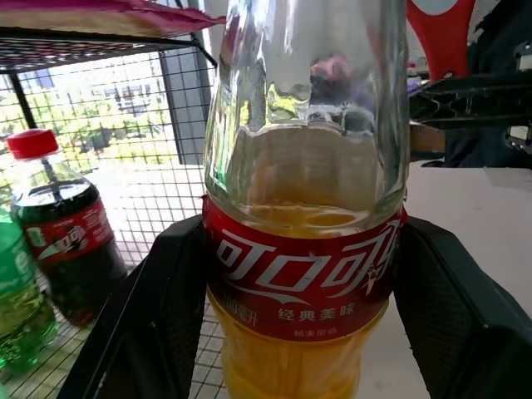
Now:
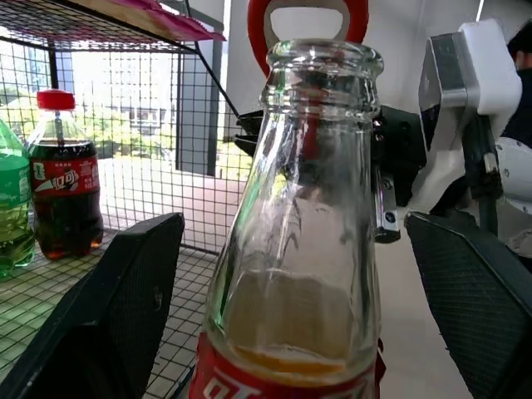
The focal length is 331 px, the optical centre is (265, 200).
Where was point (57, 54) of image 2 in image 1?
[19, 76]
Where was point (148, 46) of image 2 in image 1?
[131, 49]
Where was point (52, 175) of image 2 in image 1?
[54, 238]
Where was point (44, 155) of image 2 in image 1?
[38, 216]
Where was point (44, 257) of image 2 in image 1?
[70, 324]
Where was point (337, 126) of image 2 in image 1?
out of view
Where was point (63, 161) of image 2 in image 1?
[63, 219]
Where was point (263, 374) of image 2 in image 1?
moved
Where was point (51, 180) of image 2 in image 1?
[54, 244]
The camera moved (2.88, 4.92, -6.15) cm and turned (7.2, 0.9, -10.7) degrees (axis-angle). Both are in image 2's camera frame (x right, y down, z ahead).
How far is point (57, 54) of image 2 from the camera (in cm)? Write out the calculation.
In image 1: (19, 76)
Lens distortion: small
With the camera's turn undone = (19, 76) rotated by (-7.2, -0.9, 10.7) degrees = (45, 79)
Shift in y = 79 − 54 = 25 px
Pixels from centre = 79 − 200 = -121 px
Depth = (focal length × move down − pixels from centre × move ahead) / shift = (331 × 4.92 − (-121) × (-6.15)) / 25 = (1628.52 − 744.15) / 25 = 884.37 / 25 = 35.4 cm
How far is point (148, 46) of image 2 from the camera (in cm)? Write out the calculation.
In image 1: (131, 49)
Lens distortion: small
With the camera's turn undone = (131, 49) rotated by (-7.2, -0.9, 10.7) degrees = (157, 75)
Shift in y = 75 − 46 = 29 px
Pixels from centre = 75 − 200 = -125 px
Depth = (focal length × move down − pixels from centre × move ahead) / shift = (331 × 4.92 − (-125) × (-6.15)) / 29 = (1628.52 − 768.75) / 29 = 859.77 / 29 = 29.6 cm
